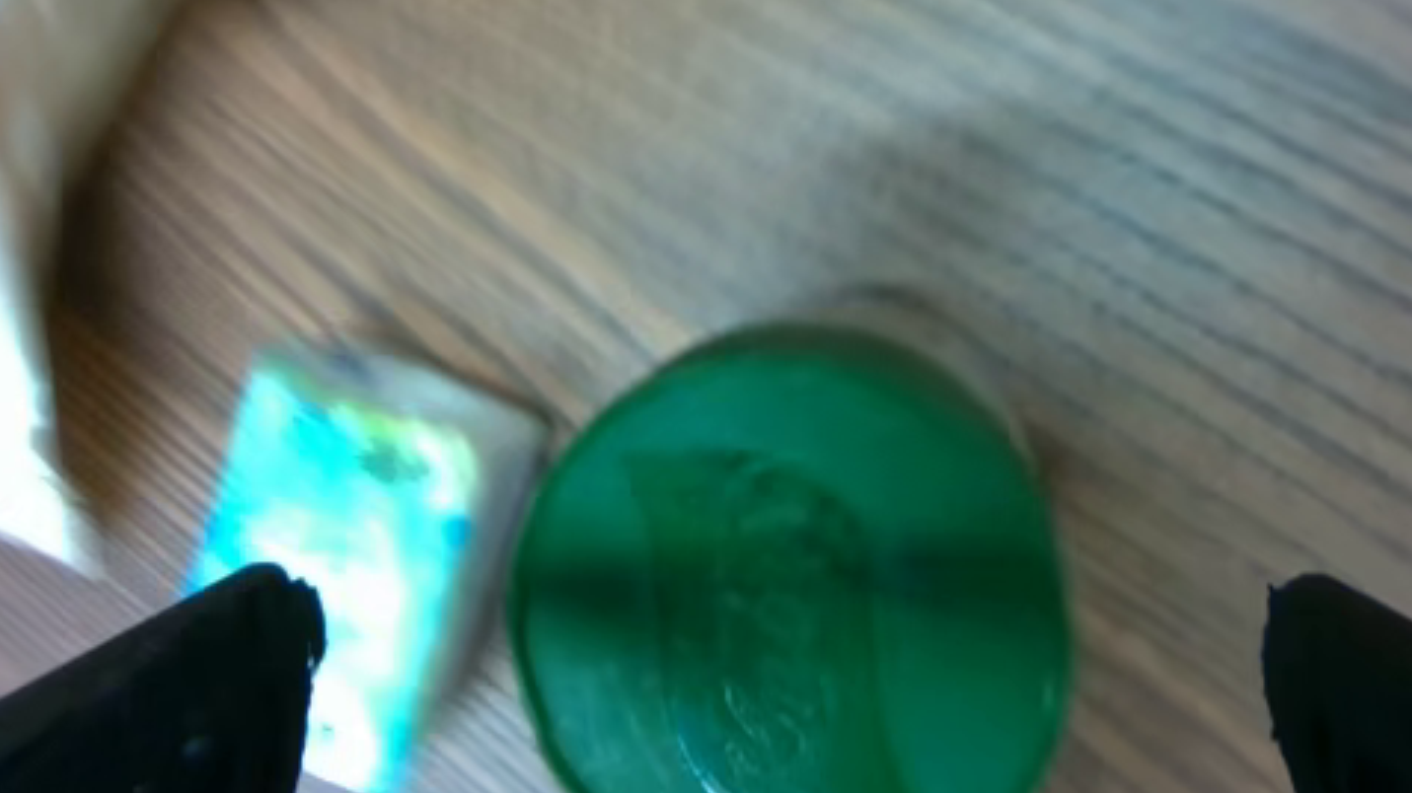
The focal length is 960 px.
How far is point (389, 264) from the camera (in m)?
0.204
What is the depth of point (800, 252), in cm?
19.1
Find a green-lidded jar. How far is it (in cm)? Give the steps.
Location: (791, 622)
Endpoints: (519, 548), (1055, 548)
Span in the image = 1055 - 519 = 536 px
Actual span ≈ 6.2 cm
Depth = focal length * actual span / span in the image = 960 * 6.2 / 536 = 11.1 cm
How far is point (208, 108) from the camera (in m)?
0.208
